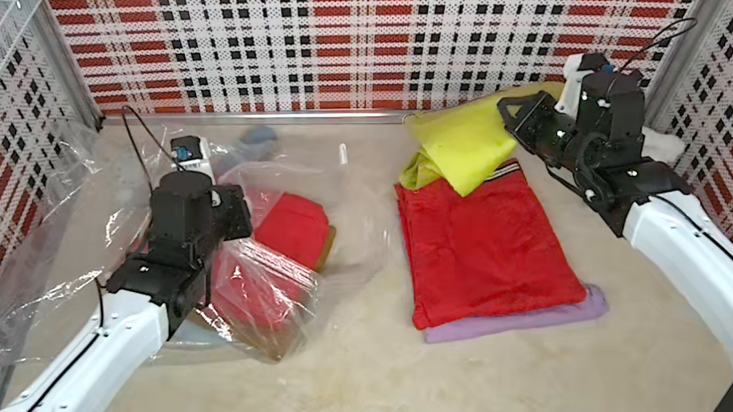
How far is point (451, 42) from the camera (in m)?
1.17
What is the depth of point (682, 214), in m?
0.56
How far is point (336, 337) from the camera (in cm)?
93.1
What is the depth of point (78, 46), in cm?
113.3
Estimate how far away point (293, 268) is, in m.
0.82
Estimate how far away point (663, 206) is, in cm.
56.9
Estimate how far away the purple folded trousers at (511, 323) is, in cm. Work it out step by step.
Actual span: about 28.1 cm
Endpoints: (424, 337), (598, 309)
Span in the image = sqrt((598 - 424)^2 + (337 - 309)^2) = 176 px
Focal length: about 590 px
Depth = focal length * actual span / span in the image = 590 * 28.1 / 176 = 94.2 cm
